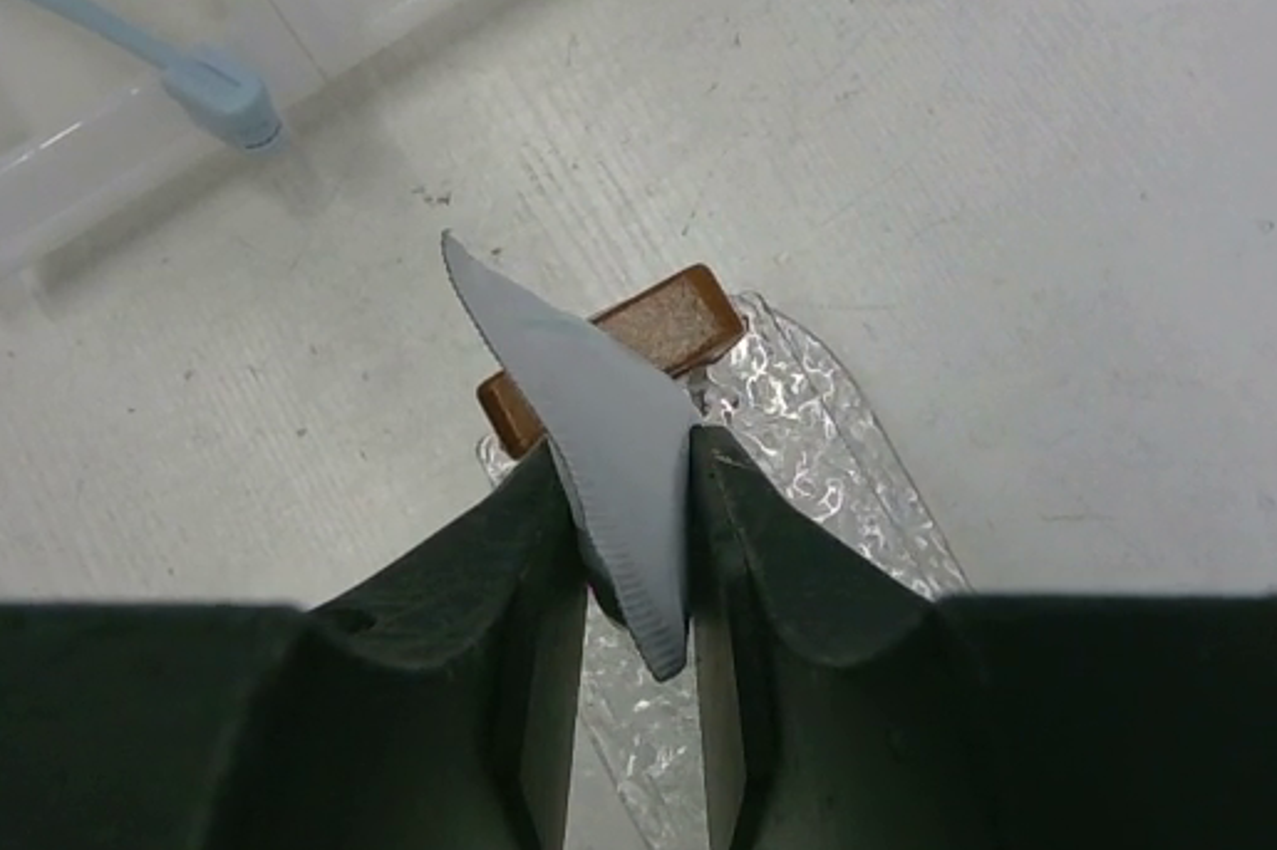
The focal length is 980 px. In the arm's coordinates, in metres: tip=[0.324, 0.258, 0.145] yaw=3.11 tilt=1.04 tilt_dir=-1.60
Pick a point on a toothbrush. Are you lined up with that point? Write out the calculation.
Toothbrush: pixel (224, 95)
Spot straight below the gripper: (637, 448)
Gap right in the image ~ -0.108 m
Gap up in the image ~ 0.093 m
Image right, in the arm's axes = (cos(yaw), sin(yaw)) = (cos(3.11), sin(3.11)) = (-1.000, 0.032)
Image up, in the arm's axes = (-sin(yaw), cos(yaw)) = (-0.032, -1.000)
Move = gap right * image right + gap up * image up = -0.108 * (-1.000, 0.032) + 0.093 * (-0.032, -1.000) = (0.105, -0.096) m
Target = tip + move = (0.324, 0.258) + (0.105, -0.096) = (0.429, 0.162) m
Length of the move = sqrt(0.105**2 + (-0.096)**2) = 0.142 m
Lined up (within 0.02 m)? 0.142 >= 0.02, so no
